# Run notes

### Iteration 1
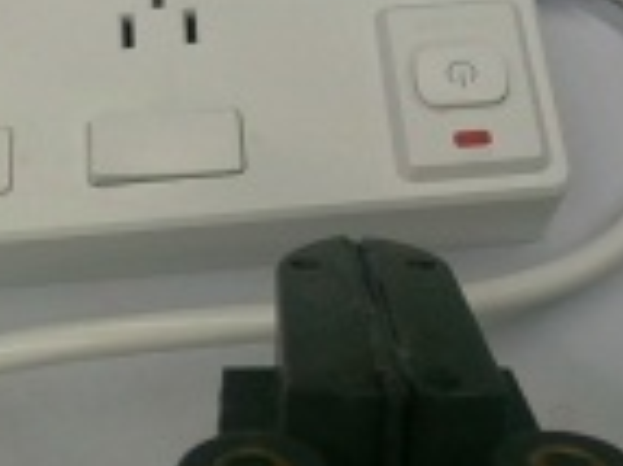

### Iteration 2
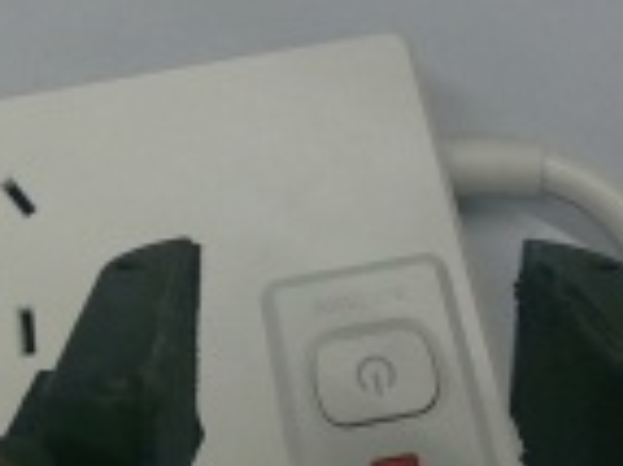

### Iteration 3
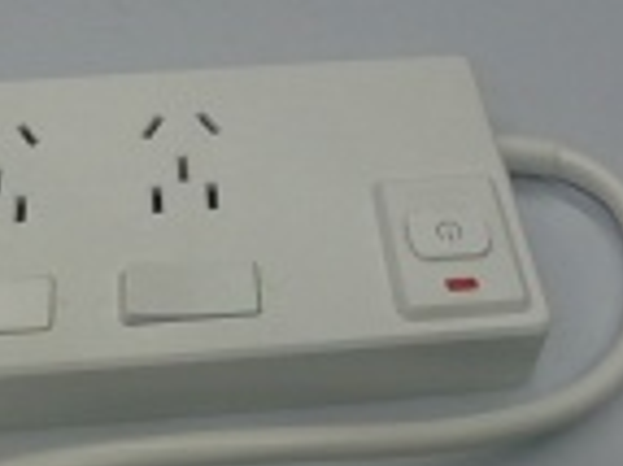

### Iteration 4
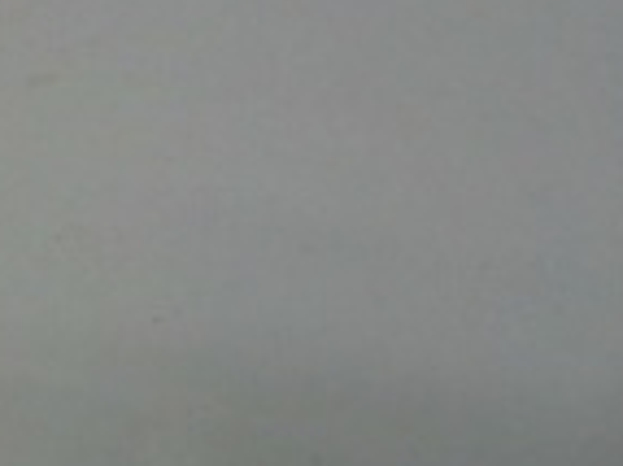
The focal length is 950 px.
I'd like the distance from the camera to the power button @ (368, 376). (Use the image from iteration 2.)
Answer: Roughly 0.142 m
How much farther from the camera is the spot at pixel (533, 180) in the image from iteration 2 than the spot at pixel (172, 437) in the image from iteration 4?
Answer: 0.038 m
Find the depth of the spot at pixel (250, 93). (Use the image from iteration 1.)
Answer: Roughly 0.187 m
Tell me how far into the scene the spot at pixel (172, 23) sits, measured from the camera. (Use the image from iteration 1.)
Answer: Roughly 0.193 m
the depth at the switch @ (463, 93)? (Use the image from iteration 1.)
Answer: Roughly 0.185 m
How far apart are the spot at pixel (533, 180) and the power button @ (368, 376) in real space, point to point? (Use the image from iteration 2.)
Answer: Roughly 0.054 m
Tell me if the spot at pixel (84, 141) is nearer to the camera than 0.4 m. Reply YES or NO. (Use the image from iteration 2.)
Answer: YES
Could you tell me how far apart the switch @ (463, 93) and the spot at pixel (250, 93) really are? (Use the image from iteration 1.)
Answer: Roughly 0.041 m
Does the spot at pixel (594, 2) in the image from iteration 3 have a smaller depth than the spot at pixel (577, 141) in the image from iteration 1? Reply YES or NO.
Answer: NO
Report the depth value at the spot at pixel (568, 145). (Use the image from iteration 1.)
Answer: Roughly 0.212 m
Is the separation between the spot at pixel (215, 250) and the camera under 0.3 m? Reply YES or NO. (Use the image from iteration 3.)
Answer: YES
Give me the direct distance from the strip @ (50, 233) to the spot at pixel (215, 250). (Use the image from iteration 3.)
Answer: Roughly 0.038 m
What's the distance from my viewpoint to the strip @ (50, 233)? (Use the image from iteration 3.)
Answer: Roughly 0.213 m
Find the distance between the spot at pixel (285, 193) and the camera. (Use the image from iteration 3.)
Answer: Roughly 0.222 m
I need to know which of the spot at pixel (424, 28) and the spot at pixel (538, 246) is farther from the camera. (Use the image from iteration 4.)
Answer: The spot at pixel (424, 28)
